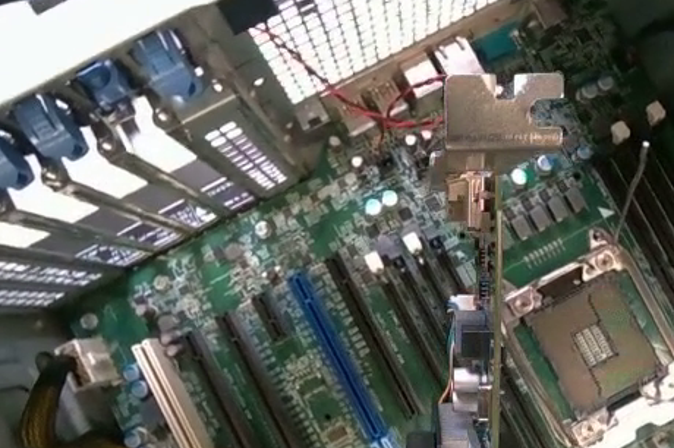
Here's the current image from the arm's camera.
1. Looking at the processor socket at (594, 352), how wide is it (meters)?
About 0.048 m.
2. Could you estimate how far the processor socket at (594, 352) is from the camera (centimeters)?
About 28.8 cm.
